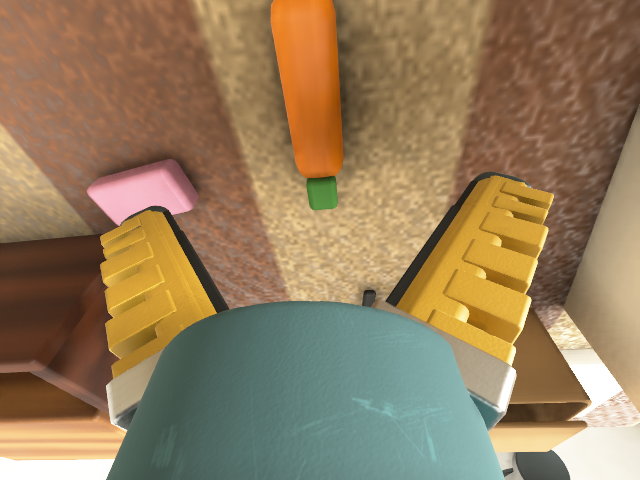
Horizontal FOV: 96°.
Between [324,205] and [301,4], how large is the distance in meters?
0.08

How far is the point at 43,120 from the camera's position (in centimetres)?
14.4

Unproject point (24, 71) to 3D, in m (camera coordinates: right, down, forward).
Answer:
(-0.133, -0.076, 0.129)

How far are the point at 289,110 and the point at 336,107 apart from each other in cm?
2.0

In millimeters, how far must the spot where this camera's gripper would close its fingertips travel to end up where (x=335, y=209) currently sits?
63

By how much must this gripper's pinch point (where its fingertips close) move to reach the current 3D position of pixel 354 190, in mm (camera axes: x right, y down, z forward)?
(21, -21, 51)

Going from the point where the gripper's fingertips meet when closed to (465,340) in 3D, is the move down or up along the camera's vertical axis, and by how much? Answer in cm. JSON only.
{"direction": "down", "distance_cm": 2.7}

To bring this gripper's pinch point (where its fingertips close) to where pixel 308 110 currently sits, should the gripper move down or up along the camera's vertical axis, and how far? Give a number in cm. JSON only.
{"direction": "up", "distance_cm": 4.5}

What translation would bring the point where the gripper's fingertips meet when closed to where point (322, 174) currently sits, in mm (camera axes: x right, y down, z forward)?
(2, -24, 21)

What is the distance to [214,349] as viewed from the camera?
4.4cm

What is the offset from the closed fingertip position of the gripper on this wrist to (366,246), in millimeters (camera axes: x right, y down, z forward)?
(33, 12, 82)

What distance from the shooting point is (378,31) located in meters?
0.12

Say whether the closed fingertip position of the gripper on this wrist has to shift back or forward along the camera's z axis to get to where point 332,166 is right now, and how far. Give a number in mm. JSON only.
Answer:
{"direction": "forward", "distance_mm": 18}

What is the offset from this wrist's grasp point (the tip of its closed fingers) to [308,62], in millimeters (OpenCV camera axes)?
(-3, -58, -11)

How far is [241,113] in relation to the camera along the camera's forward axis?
0.461 ft

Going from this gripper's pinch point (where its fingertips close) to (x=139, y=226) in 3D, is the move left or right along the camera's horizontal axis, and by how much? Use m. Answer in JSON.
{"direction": "left", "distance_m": 0.063}

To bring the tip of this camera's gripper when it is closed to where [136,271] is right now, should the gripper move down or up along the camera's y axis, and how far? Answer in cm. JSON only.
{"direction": "down", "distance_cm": 1.7}

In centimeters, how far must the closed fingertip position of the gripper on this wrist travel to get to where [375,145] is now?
6.1

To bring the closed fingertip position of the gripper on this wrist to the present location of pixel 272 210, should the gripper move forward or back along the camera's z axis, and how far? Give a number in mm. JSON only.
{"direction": "forward", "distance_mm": 62}

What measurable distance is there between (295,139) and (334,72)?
3.1cm
